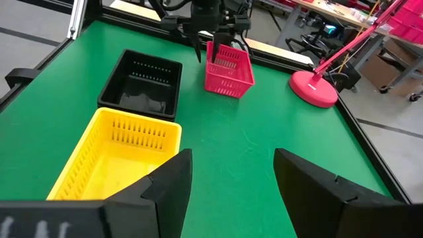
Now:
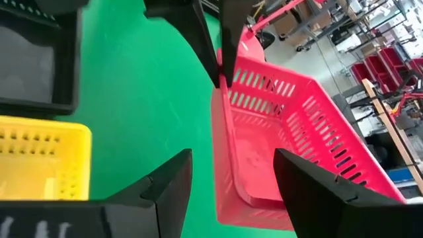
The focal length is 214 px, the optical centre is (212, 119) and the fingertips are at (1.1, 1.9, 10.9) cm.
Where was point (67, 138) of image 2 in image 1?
[169, 134]
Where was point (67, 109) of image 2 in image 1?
[170, 117]
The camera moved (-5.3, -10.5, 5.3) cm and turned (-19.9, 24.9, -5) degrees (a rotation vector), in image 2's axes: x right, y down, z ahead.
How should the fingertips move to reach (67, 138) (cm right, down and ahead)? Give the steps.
Match in image 1: (169, 134)
Lens distortion: small
With the camera's turn undone = (169, 134) rotated by (19.9, -24.9, 5) degrees = (51, 42)
Disparity in y = 42 − 138 = -96 px
Pixels from centre = 42 − 119 = -77 px
Depth = (focal length × move down − pixels from centre × move ahead) / disparity = (214 × (-10.5) − (-77) × 5.3) / (-96) = (-2247 − (-408.1)) / (-96) = -1838.9 / (-96) = 19.2 cm
Right of the camera ≈ -13.2 cm
Down from the camera ≈ 1.8 cm
Offset = (right, down, depth) − fingertips = (-13.2, 1.8, 19.2) − (1.1, 1.9, 10.9) = (-14.3, -0.1, 8.3) cm
Between the fingers? no
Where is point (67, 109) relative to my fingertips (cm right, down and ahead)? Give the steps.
Match in image 1: (170, 117)
Lens distortion: small
With the camera's turn undone = (170, 117) rotated by (19.9, -24.9, 5) degrees = (51, 18)
Disparity in y = 18 − 109 = -91 px
Pixels from centre = 18 − 119 = -101 px
Depth = (focal length × move down − pixels from centre × move ahead) / disparity = (214 × (-10.5) − (-101) × 5.3) / (-91) = (-2247 − (-535.3)) / (-91) = -1711.7 / (-91) = 18.8 cm
Right of the camera ≈ -12.9 cm
Down from the camera ≈ -0.9 cm
Offset = (right, down, depth) − fingertips = (-12.9, -0.9, 18.8) − (1.1, 1.9, 10.9) = (-14.0, -2.8, 7.9) cm
Between the fingers? no
